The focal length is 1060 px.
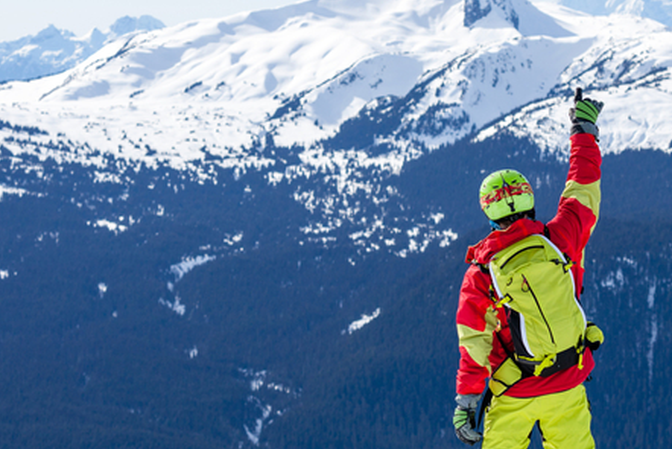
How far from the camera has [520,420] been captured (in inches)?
515

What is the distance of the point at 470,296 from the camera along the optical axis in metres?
13.0

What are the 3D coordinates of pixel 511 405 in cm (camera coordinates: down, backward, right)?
(230, -1309, 222)

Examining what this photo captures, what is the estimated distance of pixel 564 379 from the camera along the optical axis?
12940 millimetres

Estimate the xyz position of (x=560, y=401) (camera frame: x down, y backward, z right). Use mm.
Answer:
(2242, -13050, 2834)

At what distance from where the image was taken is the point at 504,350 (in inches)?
514

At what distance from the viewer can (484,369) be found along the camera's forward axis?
13.1 metres

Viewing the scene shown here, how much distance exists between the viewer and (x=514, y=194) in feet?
43.4

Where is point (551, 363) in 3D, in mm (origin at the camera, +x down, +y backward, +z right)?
(1727, -12811, 2666)

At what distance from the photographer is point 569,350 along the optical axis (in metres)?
12.9

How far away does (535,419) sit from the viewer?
1313 cm

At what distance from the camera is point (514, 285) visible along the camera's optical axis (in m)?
12.9
